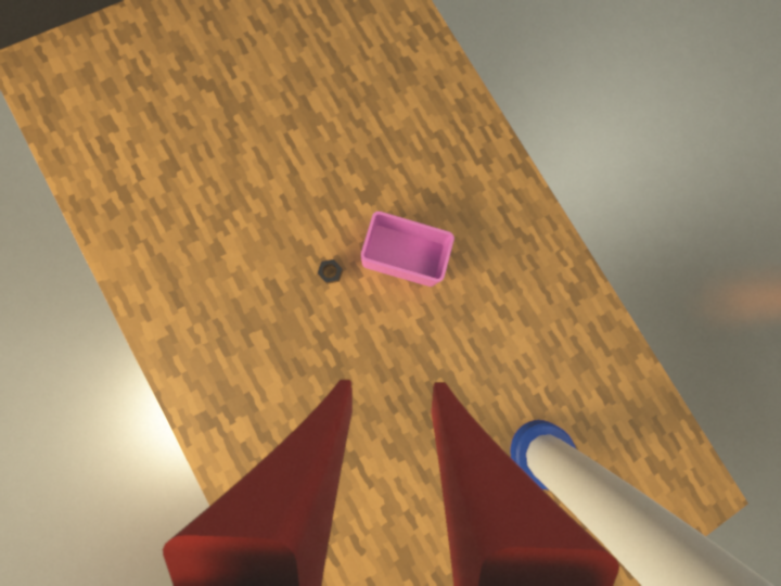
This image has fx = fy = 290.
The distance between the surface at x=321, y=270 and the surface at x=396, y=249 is 11.7 cm.
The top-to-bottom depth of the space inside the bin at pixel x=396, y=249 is 4.7 cm.
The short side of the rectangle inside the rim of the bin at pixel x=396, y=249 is 6.5 cm.
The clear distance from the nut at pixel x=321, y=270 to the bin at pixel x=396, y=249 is 3.1 cm.
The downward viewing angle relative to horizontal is 83 deg.
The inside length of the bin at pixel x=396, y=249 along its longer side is 11.0 cm.
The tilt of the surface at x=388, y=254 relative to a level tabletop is 0 deg.
